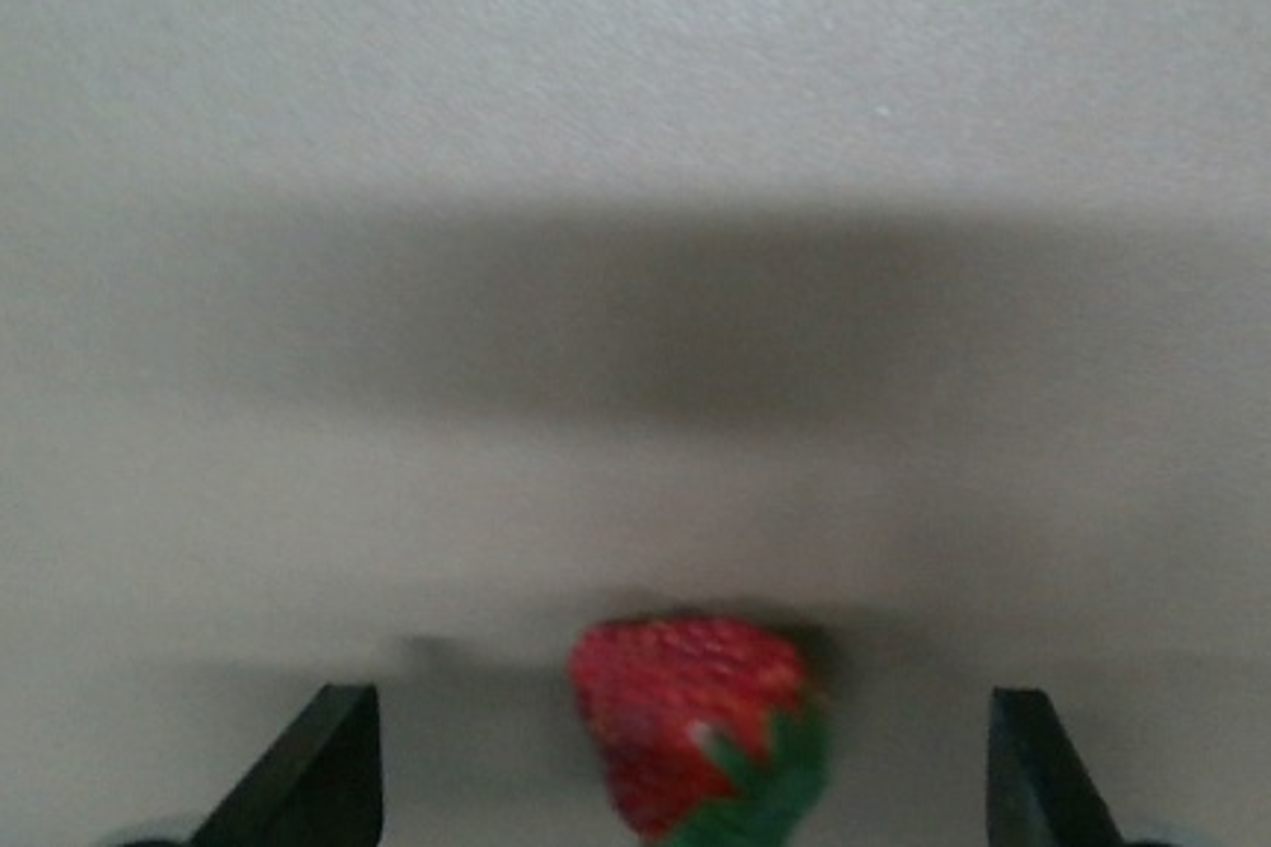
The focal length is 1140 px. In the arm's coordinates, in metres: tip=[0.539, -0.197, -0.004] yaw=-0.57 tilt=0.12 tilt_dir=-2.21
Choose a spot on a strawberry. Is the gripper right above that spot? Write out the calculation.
Strawberry: pixel (704, 719)
Spot straight below the gripper: (685, 722)
Offset right in the picture ≈ 0.004 m
Offset up in the picture ≈ 0.011 m
Picture right, in the arm's axes = (cos(yaw), sin(yaw)) = (cos(-0.57), sin(-0.57)) = (0.842, -0.540)
Picture up, in the arm's axes = (-sin(yaw), cos(yaw)) = (0.540, 0.842)
Move = offset right * picture right + offset up * picture up = 0.004 * (0.842, -0.540) + 0.011 * (0.540, 0.842) = (0.009, 0.007) m
New position = tip + move = (0.539, -0.197) + (0.009, 0.007) = (0.548, -0.190) m
Length of the move = sqrt(0.009^2 + 0.007^2) = 0.011 m
Lined up (within 0.02 m)? 0.011 < 0.02, so yes
